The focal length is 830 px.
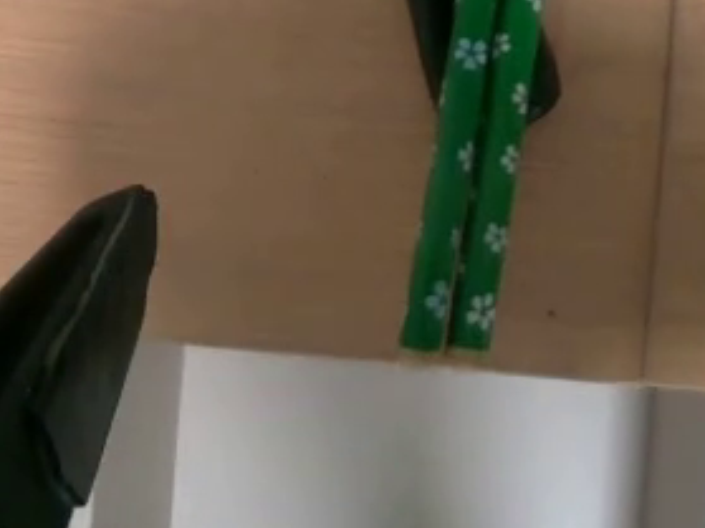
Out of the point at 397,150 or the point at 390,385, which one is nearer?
the point at 397,150

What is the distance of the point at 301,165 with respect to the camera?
15.9cm

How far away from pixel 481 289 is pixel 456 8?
4.9cm

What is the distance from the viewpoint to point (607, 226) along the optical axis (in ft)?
0.51

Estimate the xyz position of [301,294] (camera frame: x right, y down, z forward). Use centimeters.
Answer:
(-0.9, 0.6, 16.1)

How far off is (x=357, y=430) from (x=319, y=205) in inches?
16.51

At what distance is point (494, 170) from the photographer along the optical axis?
139 millimetres

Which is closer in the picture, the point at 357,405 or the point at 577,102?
the point at 577,102

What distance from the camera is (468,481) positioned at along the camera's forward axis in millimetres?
552

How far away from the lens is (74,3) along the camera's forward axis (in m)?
0.16

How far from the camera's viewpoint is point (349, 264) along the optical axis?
0.16m

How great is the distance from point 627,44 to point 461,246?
0.05m

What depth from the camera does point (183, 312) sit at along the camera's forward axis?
0.16 metres

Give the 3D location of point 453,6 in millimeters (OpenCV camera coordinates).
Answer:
(19, -47, 148)

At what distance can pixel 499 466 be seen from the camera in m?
0.55

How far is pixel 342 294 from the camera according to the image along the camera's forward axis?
6.31 inches

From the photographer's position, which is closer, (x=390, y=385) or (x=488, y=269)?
(x=488, y=269)

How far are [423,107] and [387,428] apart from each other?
0.43m

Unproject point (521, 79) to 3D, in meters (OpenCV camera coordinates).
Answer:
(0.029, -0.032, 0.139)

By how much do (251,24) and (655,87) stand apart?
7.9 cm
